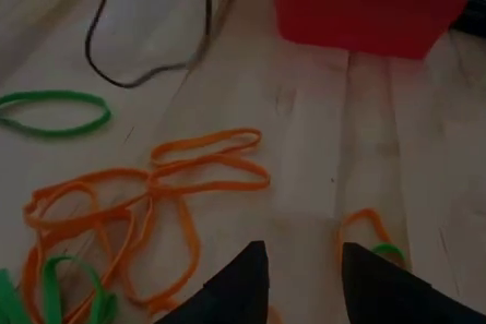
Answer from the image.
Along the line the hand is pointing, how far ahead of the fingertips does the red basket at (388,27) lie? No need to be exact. 12 in.
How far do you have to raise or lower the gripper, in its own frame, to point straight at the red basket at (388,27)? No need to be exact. Up by 4 in.
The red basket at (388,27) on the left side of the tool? No.
